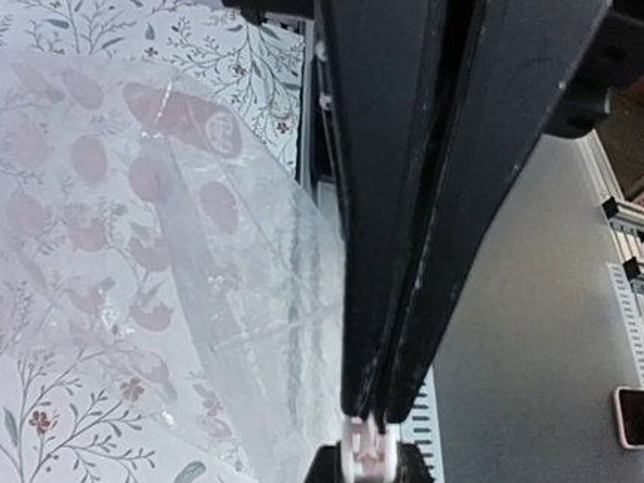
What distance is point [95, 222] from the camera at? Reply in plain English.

Close to 40.0cm.

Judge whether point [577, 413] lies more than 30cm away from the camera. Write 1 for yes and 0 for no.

1

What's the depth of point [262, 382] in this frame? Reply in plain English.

39.2cm or so.

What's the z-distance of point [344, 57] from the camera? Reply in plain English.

Somewhere near 6.6cm.

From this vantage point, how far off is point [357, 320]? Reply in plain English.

Maybe 7.3cm.

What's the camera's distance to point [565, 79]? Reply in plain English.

I'd say 6.3cm.

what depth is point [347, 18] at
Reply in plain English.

Maybe 6.4cm.

